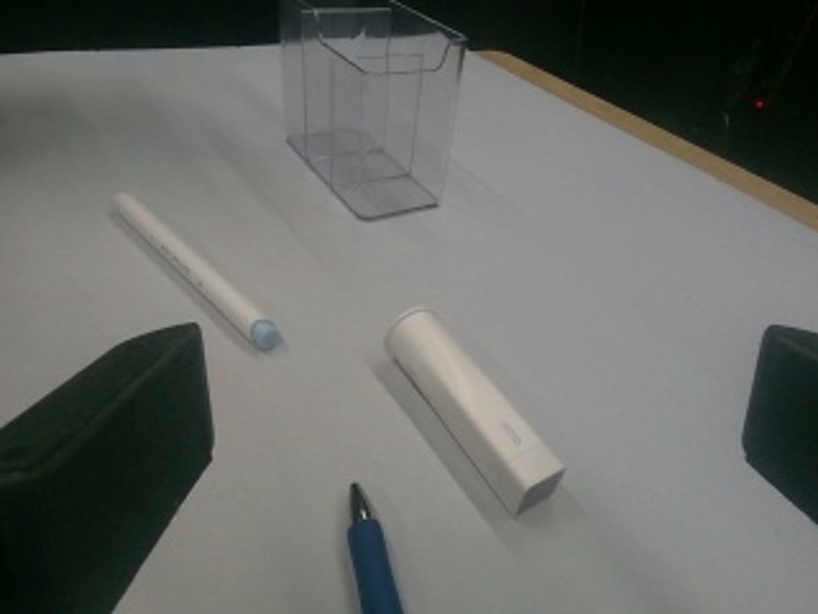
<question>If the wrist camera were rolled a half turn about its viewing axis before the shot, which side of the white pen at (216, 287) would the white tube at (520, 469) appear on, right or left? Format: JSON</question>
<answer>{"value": "left"}</answer>
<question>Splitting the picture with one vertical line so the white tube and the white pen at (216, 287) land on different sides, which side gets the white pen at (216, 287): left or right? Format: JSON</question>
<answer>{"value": "left"}</answer>
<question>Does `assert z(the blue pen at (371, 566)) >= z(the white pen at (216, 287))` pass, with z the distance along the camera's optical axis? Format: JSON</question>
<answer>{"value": "no"}</answer>
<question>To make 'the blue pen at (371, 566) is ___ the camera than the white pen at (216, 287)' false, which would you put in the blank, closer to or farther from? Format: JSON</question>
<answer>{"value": "farther from"}</answer>
